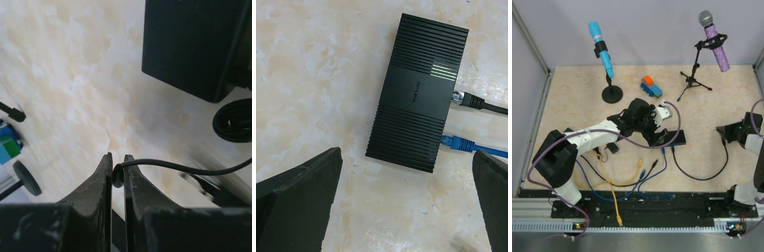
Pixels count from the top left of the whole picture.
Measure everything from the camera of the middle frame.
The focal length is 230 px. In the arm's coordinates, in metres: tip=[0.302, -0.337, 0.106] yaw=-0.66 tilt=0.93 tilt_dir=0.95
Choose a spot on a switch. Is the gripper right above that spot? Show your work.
Switch: at (417, 92)
Spot straight below the gripper: (408, 150)
Gap right in the picture ≈ 0.008 m
Gap up in the picture ≈ 0.055 m
Picture right, in the arm's axes = (cos(yaw), sin(yaw)) = (cos(-0.66), sin(-0.66)) = (0.790, -0.613)
Picture up, in the arm's axes = (-sin(yaw), cos(yaw)) = (0.613, 0.790)
Move = gap right × picture right + gap up × picture up = 0.008 × (0.790, -0.613) + 0.055 × (0.613, 0.790) = (0.040, 0.039) m
Target = tip + move = (0.302, -0.337) + (0.040, 0.039) = (0.342, -0.298) m
Length of the move = √(0.040² + 0.039²) = 0.056 m
Lined up (within 0.02 m)? 0.056 ≥ 0.02, so no
